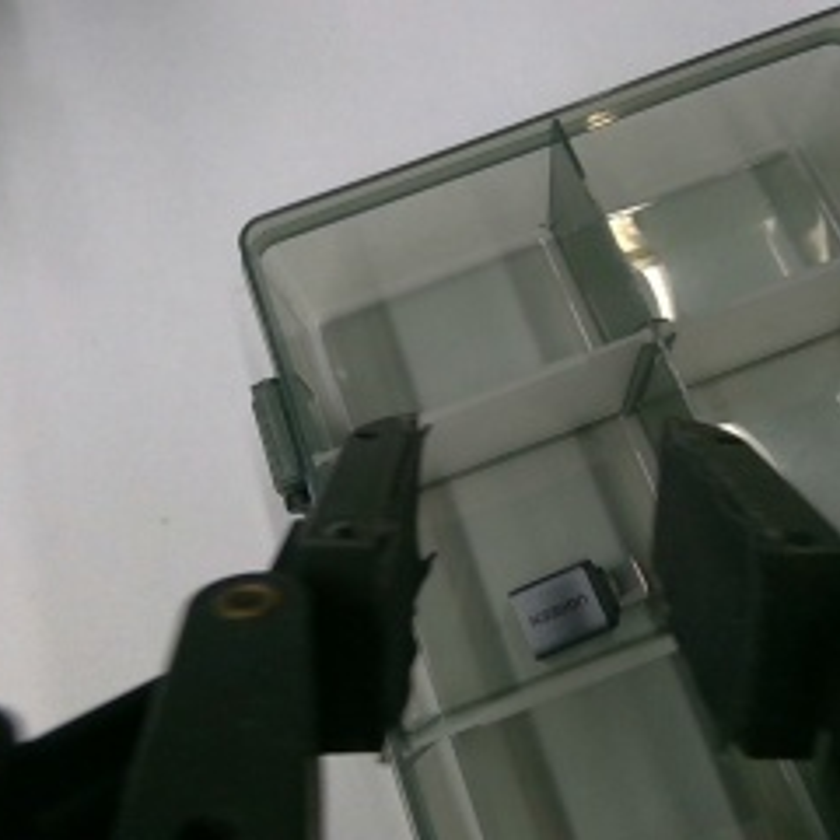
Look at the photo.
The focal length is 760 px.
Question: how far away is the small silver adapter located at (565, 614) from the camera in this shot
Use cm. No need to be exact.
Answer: 15 centimetres

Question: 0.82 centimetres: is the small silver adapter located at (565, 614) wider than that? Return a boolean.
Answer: True

